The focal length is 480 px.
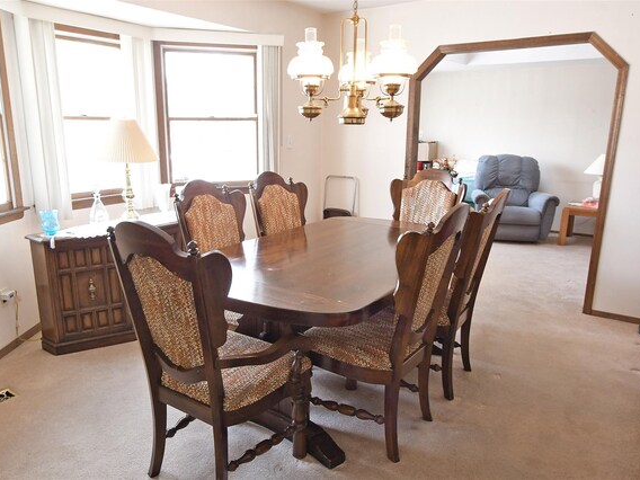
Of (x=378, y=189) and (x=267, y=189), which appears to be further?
(x=378, y=189)

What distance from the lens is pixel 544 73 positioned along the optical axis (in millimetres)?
6986

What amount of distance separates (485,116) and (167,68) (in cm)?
530

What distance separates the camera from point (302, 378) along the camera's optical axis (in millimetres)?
1883

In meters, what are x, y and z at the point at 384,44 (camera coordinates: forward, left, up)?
(2.31, -0.31, 0.94)

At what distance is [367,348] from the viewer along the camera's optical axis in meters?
2.02

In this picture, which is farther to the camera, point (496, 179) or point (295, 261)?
point (496, 179)

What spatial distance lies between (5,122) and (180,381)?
239 centimetres

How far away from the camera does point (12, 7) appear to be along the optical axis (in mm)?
2895

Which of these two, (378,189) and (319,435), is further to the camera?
(378,189)

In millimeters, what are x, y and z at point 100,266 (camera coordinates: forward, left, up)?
(3075, 1428, -172)

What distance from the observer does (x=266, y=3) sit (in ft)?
14.1

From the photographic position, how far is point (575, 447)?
7.28 ft

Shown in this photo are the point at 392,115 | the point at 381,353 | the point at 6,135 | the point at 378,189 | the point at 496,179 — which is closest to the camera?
the point at 381,353

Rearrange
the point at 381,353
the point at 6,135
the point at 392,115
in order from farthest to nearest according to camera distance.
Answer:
the point at 6,135 → the point at 392,115 → the point at 381,353

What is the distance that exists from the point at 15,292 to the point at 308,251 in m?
2.00

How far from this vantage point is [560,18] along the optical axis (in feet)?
12.1

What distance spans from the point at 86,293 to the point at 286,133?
2500mm

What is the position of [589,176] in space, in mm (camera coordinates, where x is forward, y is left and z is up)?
(6817, -3761, 888)

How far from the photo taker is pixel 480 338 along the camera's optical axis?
3349mm

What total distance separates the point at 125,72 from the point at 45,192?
4.14ft

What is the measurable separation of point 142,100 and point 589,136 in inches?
232

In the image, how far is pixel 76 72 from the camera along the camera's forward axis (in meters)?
3.56
